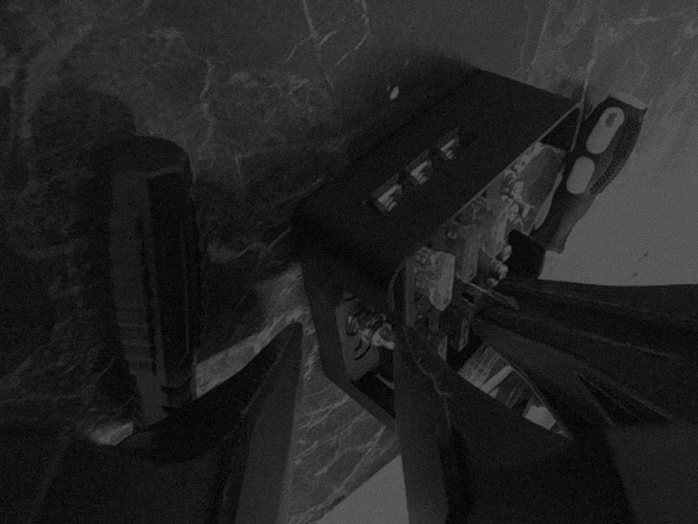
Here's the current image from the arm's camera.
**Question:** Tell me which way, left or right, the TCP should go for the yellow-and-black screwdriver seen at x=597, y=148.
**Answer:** Right.

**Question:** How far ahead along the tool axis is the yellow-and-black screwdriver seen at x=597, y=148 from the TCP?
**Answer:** Around 125mm.

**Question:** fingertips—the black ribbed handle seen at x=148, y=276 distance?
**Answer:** Around 65mm.

